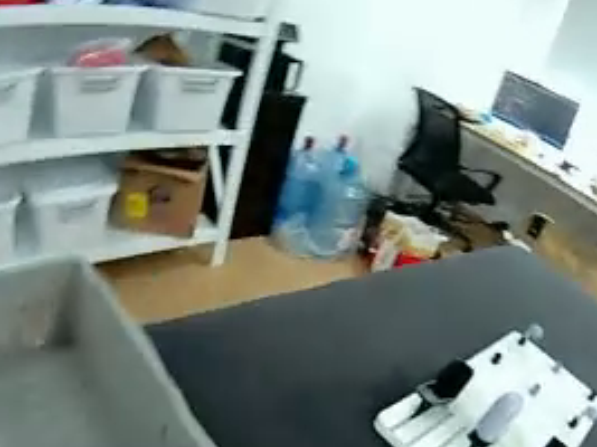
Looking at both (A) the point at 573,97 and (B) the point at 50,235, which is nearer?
(B) the point at 50,235

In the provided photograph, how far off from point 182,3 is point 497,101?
228.3 cm

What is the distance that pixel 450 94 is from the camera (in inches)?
118.17

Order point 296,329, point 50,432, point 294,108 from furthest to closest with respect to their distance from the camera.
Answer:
point 294,108 → point 296,329 → point 50,432

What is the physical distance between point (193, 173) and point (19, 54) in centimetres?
80.4

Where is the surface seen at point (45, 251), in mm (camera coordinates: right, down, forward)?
(-880, 59, 1482)

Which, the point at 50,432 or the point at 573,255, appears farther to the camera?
the point at 573,255

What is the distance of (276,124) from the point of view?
1.965 metres

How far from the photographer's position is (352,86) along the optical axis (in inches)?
100.68

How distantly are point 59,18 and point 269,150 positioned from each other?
1.098 metres

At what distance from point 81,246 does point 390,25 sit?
1966mm

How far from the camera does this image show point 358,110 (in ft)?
8.753

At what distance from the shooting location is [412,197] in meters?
3.019

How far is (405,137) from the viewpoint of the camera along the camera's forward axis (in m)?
2.971

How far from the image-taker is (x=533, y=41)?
2.949 metres

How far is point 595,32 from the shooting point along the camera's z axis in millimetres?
2579

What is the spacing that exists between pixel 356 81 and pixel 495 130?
911mm

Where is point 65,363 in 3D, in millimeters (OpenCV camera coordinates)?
(-201, 110, 355)

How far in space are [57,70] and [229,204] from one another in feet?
2.933

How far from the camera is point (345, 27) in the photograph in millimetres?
2341

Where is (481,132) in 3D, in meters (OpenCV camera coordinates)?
(1.059, -0.572, 2.610)

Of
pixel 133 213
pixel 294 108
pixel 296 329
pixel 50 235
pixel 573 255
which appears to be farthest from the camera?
pixel 294 108
